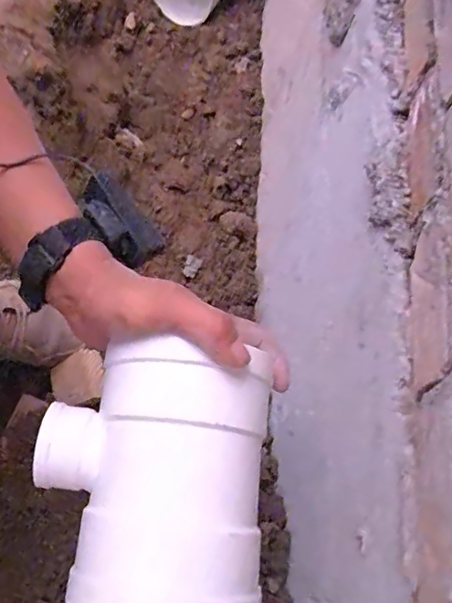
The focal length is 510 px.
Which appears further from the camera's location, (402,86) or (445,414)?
(402,86)

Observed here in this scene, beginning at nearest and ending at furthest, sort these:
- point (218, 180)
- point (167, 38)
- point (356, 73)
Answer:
point (356, 73) → point (218, 180) → point (167, 38)

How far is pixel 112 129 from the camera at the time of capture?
2.649 ft

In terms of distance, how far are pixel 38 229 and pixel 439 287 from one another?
263 millimetres

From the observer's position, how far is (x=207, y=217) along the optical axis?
772mm

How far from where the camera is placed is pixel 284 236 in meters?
0.662

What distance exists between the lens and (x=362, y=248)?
1.471ft

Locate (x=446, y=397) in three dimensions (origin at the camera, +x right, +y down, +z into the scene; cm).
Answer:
(12.2, 5.4, 29.9)

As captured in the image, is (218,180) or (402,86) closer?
(402,86)

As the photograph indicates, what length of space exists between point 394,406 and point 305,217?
0.293 metres

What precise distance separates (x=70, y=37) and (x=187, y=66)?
9.58 inches

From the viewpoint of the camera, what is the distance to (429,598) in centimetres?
29.0

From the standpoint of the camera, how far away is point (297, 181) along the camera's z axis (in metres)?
0.643

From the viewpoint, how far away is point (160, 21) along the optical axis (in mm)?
935

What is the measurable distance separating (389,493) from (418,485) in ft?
0.126

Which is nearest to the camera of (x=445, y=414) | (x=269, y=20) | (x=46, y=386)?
(x=445, y=414)

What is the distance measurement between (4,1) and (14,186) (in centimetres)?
49.9

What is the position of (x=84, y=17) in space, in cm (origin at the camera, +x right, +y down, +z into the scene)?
(-23.0, -45.9, 80.9)

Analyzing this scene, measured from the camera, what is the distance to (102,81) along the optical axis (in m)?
0.794

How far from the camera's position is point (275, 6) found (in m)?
1.086

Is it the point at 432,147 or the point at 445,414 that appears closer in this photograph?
the point at 445,414

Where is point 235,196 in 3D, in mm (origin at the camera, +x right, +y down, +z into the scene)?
(11, -157, 772)

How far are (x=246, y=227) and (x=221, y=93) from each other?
27.5 cm
